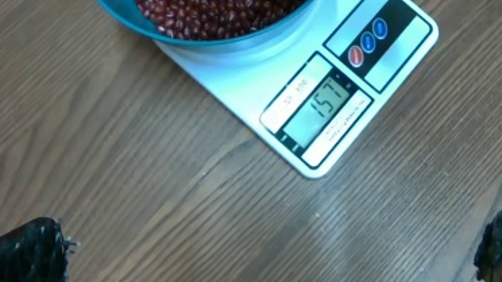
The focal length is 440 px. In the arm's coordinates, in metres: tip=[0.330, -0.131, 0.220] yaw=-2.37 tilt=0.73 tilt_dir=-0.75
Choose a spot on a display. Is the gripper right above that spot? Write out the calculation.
Display: at (323, 105)
Going straight down, the gripper lands at: (289, 222)
Offset right in the picture: about 0.024 m
Offset up in the picture: about 0.081 m
Picture right, in the arm's axes = (cos(yaw), sin(yaw)) = (cos(-2.37), sin(-2.37)) = (-0.717, -0.697)
Picture up, in the arm's axes = (-sin(yaw), cos(yaw)) = (0.697, -0.717)
Move = offset right * picture right + offset up * picture up = 0.024 * (-0.717, -0.697) + 0.081 * (0.697, -0.717) = (0.039, -0.075) m
Goal = tip + move = (0.330, -0.131) + (0.039, -0.075) = (0.369, -0.206) m
Distance to move = sqrt(0.039^2 + (-0.075)^2) = 0.085 m
Lined up (within 0.02 m)? 0.085 >= 0.02, so no
